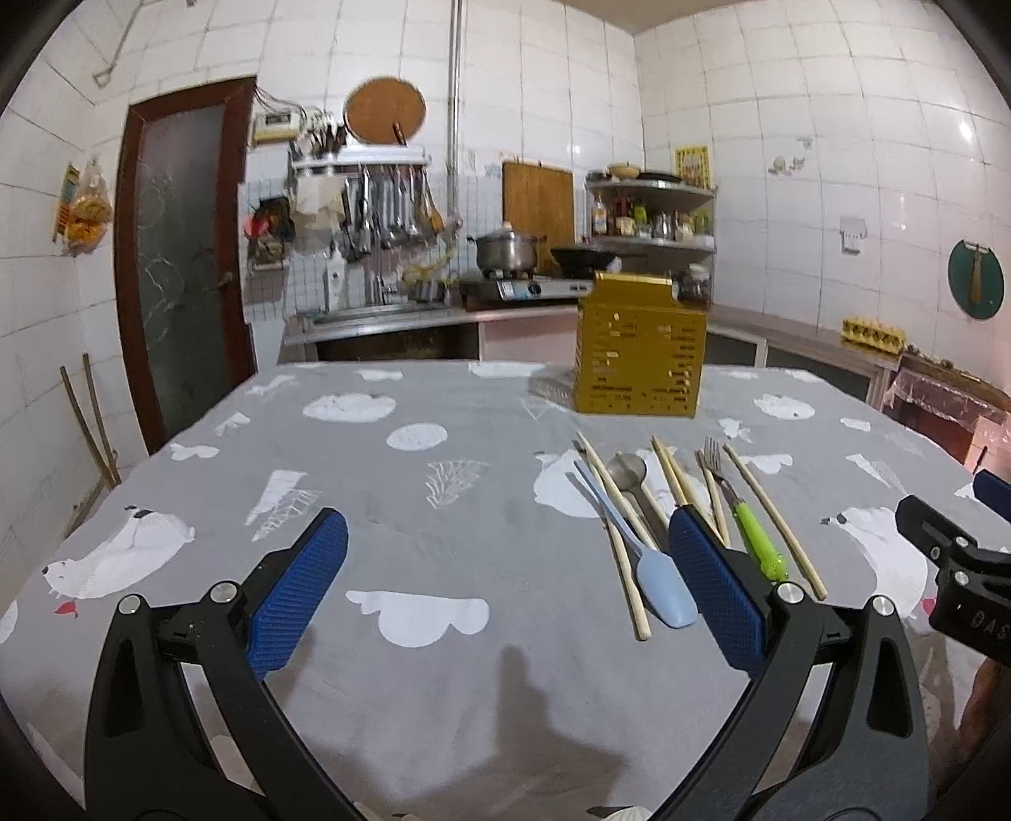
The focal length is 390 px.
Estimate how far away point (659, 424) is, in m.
0.42
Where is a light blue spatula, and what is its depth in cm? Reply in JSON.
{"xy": [663, 588], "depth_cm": 18.9}
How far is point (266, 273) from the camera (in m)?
1.32
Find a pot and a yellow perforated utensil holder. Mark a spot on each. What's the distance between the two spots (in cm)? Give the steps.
Pot: at (506, 253), depth: about 142.4 cm
Yellow perforated utensil holder: at (637, 351), depth: about 42.7 cm
Offset across the image: about 53.2 cm
Depth offset = 142.4 - 42.7 = 99.7 cm
Total distance = sqrt(offset across the image^2 + depth offset^2) = sqrt(53.2^2 + 99.7^2) = 113.0 cm
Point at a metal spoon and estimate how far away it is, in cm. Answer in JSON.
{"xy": [625, 471], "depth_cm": 31.0}
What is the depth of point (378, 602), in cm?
19.1
